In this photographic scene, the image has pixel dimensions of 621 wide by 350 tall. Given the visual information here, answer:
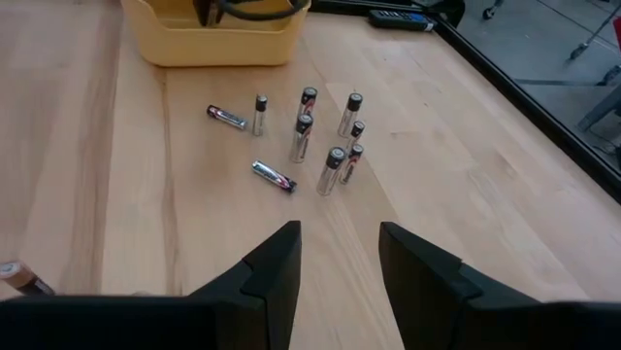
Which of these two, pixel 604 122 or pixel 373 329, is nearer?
pixel 373 329

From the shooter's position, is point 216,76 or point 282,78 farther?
point 282,78

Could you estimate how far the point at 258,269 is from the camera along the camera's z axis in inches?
2.71

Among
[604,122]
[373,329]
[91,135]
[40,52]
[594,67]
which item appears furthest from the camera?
[594,67]

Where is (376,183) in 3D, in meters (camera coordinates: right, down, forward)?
(0.062, 0.006, 0.308)

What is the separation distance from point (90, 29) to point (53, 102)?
141 mm

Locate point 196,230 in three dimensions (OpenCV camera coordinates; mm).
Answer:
(-88, 41, 235)

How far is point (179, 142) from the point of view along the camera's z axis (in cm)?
28.8

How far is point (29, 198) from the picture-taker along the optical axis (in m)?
0.224

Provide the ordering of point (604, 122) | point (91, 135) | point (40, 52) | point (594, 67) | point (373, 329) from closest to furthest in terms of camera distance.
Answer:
1. point (373, 329)
2. point (91, 135)
3. point (40, 52)
4. point (604, 122)
5. point (594, 67)

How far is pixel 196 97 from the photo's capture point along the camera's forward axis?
332 mm

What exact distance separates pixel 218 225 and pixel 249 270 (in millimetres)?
184

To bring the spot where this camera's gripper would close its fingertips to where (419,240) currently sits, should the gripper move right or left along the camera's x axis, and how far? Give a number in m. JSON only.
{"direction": "right", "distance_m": 0.019}

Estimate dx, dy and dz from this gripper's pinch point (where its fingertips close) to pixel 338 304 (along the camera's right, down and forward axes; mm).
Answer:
(7, 72, 113)

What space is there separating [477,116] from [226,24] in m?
0.365

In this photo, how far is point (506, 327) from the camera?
1.84 inches

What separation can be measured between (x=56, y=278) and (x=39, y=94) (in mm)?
194

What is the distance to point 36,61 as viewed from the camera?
31.6 centimetres

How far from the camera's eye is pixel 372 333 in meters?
0.213

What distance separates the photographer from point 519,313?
4.4 centimetres

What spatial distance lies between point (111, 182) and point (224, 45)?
193 mm

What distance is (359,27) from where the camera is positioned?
1.766 ft

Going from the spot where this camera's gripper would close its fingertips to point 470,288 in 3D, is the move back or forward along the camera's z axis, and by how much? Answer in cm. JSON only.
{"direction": "back", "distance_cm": 4.7}

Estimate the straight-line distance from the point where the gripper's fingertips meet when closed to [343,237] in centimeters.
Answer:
15.4

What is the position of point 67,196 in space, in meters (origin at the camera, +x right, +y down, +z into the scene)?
(-0.182, 0.015, 0.230)

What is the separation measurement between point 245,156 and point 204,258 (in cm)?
10.6

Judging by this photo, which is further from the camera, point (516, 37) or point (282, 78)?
point (516, 37)
